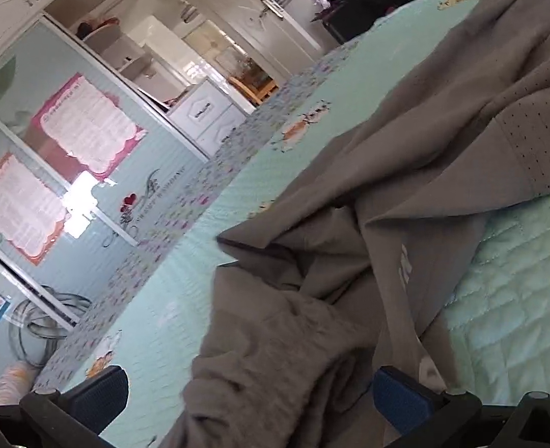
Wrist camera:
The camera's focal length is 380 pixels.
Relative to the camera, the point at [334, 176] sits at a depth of 0.252 meters.
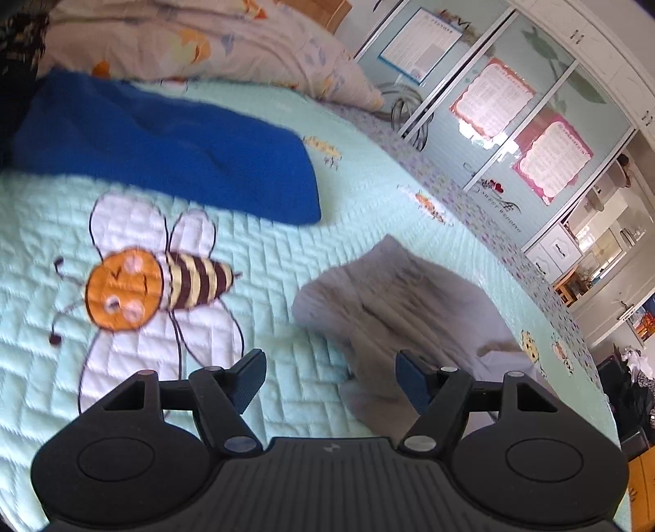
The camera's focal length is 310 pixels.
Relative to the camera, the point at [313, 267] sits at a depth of 0.290 meters.
